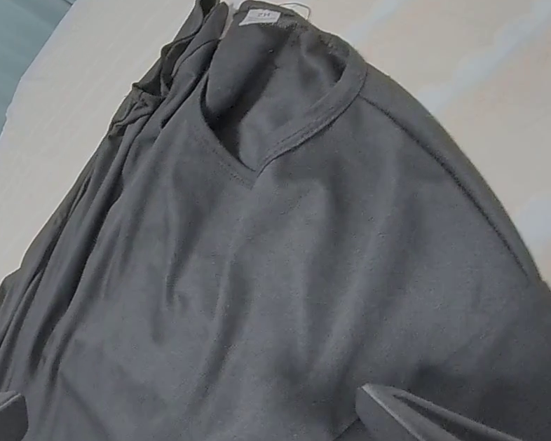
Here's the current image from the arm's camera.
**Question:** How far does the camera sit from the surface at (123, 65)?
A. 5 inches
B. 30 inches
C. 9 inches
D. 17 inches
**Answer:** D

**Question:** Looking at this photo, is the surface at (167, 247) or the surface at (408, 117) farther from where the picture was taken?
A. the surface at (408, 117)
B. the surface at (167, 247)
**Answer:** B

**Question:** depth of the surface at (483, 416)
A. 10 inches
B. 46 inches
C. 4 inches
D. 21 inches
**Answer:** C

